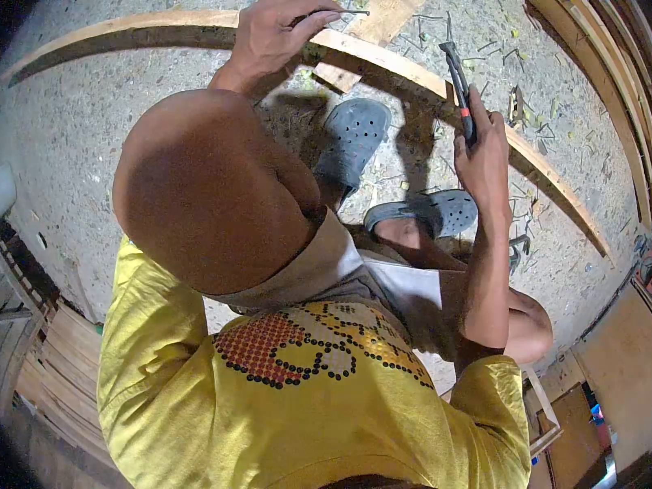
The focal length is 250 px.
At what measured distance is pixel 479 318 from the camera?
0.978 ft

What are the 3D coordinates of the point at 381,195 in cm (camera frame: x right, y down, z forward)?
(13.3, -11.9, 58.9)

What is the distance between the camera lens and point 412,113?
1.552ft

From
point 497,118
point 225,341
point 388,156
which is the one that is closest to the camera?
point 225,341

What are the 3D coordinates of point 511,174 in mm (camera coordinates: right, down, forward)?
(516, -196, 535)

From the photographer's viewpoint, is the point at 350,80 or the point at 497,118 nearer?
the point at 497,118

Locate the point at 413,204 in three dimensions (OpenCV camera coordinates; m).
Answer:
(0.212, -0.097, 0.574)

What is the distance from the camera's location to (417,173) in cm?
55.3

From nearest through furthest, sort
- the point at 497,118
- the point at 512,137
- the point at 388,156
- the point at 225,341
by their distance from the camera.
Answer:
the point at 225,341
the point at 497,118
the point at 512,137
the point at 388,156

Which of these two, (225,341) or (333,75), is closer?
(225,341)

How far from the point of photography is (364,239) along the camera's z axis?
25.68 inches

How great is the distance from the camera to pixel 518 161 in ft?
1.691

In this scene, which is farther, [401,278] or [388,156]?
[388,156]

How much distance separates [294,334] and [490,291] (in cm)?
26.3

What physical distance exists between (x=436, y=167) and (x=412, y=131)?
108 mm

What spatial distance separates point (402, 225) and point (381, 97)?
0.284 metres

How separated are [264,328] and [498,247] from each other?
0.296 meters

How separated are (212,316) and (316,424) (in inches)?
30.06

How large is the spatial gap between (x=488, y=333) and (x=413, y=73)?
378mm

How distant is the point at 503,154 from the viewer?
241 mm

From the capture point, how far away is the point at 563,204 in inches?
23.16

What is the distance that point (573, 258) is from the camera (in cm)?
73.5

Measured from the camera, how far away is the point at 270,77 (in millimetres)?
428
